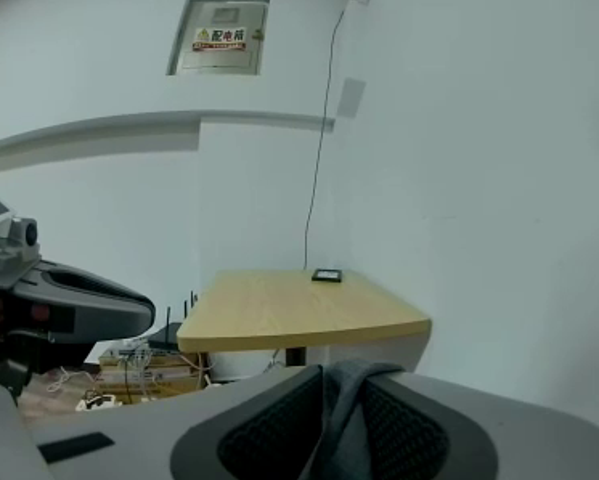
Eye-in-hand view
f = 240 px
Operator: Is it the case that pixel 447,318 is closer to the camera than pixel 508,292? Answer yes or no.
Robot: No
Operator: How far does pixel 254,254 lie from the point of view of this shot? Give it in cm. A rough figure will do.
Robot: 122 cm
Operator: what depth is pixel 363,169 at
Give it in cm. A rough figure will do.
Robot: 100 cm
Operator: Which is the far one, pixel 538,389 or pixel 495,358?
Robot: Pixel 495,358
Operator: Distance of pixel 166,113 from the lens? Give it in cm. A rough figure will do.
Robot: 108 cm
